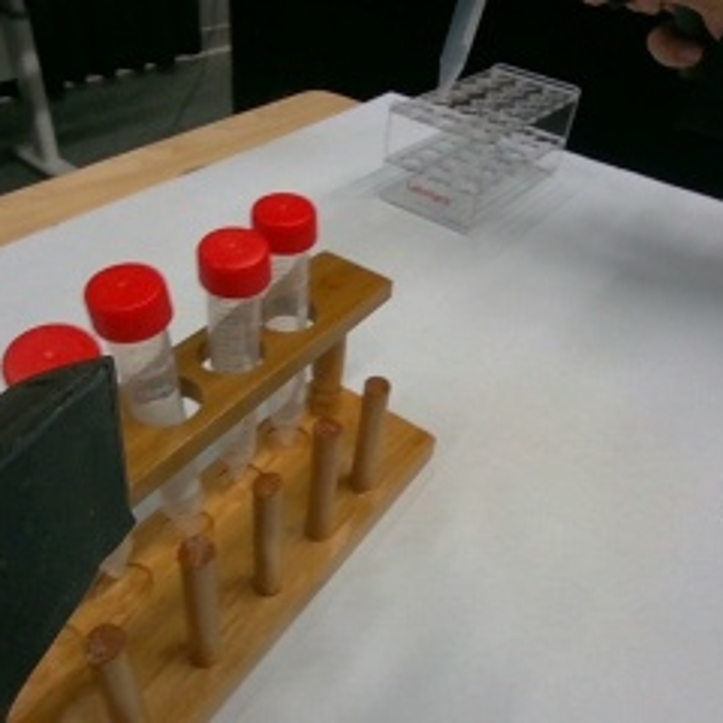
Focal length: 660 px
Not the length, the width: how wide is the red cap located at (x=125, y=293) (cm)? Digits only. 1.9
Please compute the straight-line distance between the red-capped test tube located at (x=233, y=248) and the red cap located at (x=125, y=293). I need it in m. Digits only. 0.033
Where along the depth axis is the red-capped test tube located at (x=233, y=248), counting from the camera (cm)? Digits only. 18.4
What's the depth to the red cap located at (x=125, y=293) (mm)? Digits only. 165
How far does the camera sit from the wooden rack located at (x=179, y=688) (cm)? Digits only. 20.4
